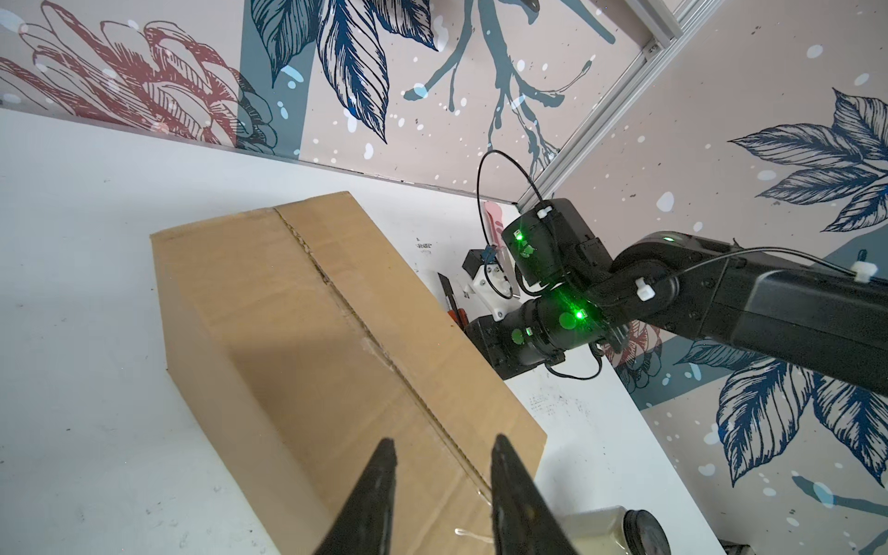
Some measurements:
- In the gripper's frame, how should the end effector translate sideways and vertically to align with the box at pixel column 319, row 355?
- left 65 mm, then down 26 mm
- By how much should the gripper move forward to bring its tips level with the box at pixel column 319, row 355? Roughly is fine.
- 72 mm
